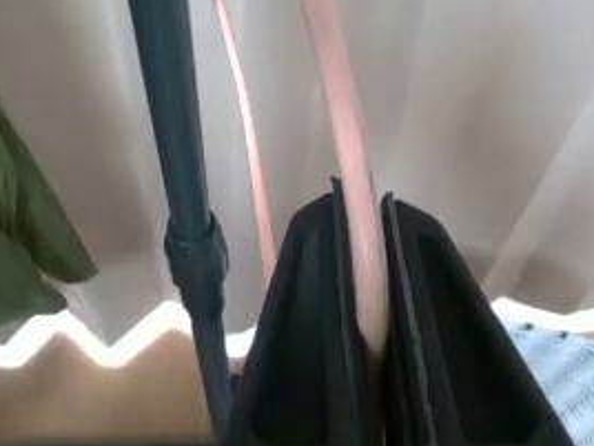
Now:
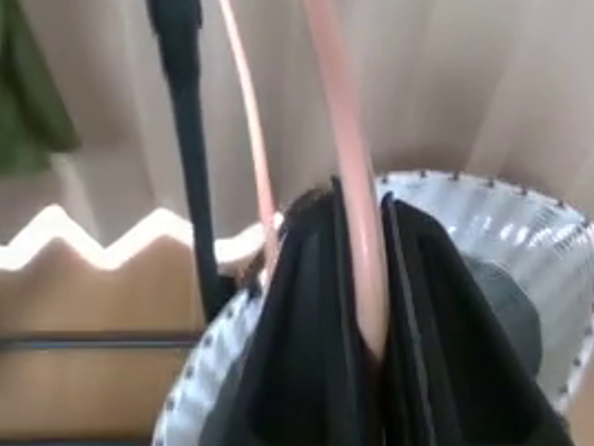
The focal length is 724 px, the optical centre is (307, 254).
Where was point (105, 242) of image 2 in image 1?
[110, 340]
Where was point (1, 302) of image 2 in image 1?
[4, 405]
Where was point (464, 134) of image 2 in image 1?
[493, 235]
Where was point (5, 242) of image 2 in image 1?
[5, 340]
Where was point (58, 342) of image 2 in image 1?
out of view
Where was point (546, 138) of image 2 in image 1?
[579, 239]
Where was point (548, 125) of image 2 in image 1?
[583, 228]
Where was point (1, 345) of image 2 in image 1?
out of view
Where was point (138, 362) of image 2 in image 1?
out of view
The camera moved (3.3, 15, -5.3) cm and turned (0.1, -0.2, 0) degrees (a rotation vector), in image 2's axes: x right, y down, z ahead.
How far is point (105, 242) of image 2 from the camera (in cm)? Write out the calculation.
In image 1: (110, 340)
Lens distortion: small
Without the rotation = (110, 340) rotated by (-0.1, 0.2, 0) degrees = (113, 341)
Parallax in y = 341 − 242 = 99 px
Pixels from centre = 341 − 254 = 87 px
Depth = (focal length × move down − pixels from centre × move ahead) ÷ parallax = (724 × 15 − 87 × (-5.3)) ÷ 99 = (10860 − (-461.1)) ÷ 99 = 11321.1 ÷ 99 = 114.4 cm
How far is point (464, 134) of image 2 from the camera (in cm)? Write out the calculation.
In image 1: (493, 235)
Lens distortion: small
Without the rotation = (493, 235) rotated by (-0.1, 0.2, 0) degrees = (496, 236)
Parallax in y = 236 − 134 = 102 px
Pixels from centre = 236 − 254 = -18 px
Depth = (focal length × move down − pixels from centre × move ahead) ÷ parallax = (724 × 15 − (-18) × (-5.3)) ÷ 102 = (10860 − 95.4) ÷ 102 = 10764.6 ÷ 102 = 105.5 cm
